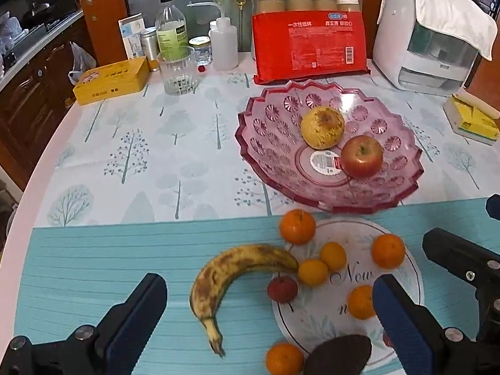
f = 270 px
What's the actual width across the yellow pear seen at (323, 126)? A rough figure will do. 7 centimetres
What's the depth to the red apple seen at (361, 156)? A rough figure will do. 36 centimetres
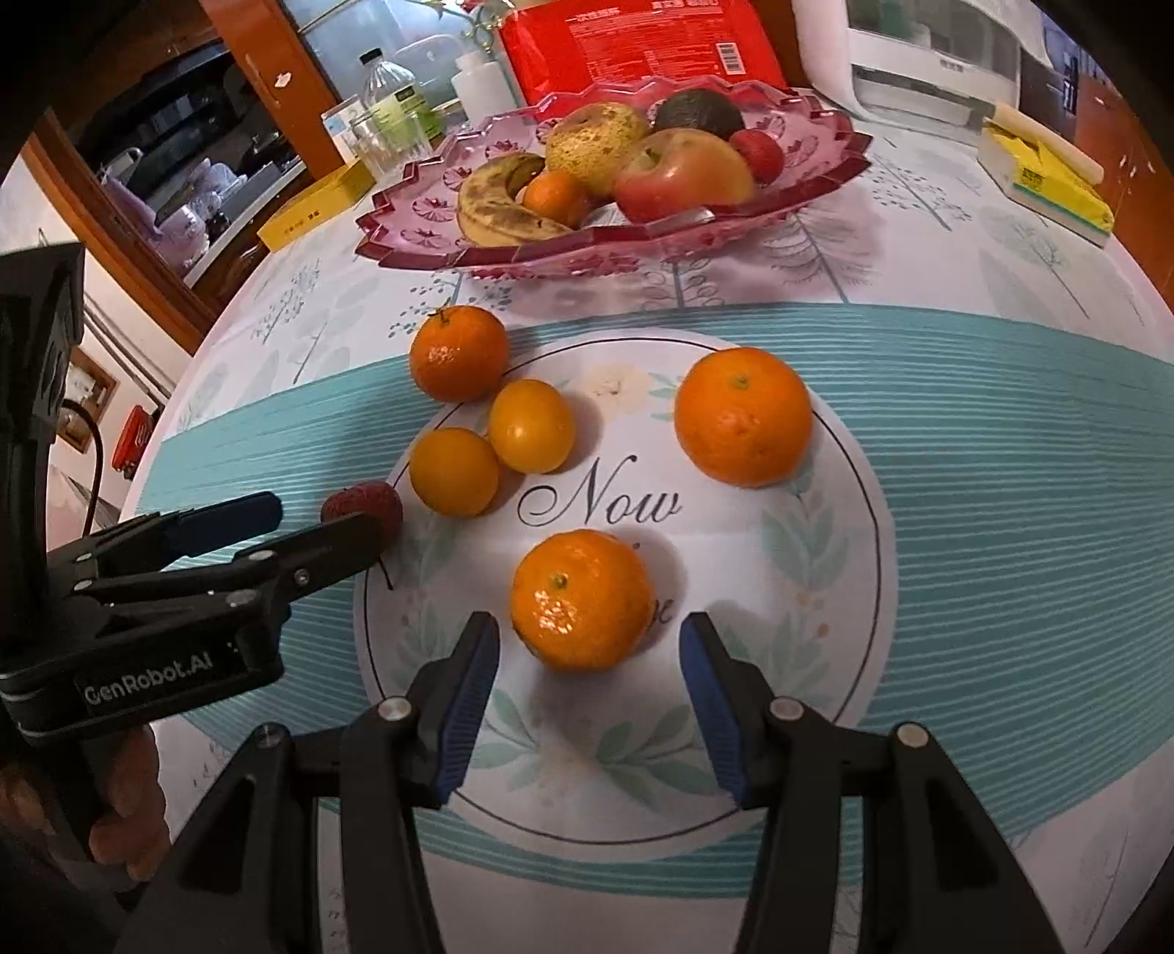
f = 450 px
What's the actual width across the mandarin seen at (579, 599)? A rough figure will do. 4 centimetres
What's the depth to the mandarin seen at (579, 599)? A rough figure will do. 11 centimetres
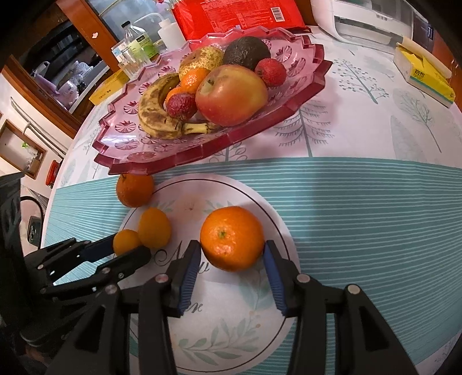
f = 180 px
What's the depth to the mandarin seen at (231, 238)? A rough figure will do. 11 centimetres
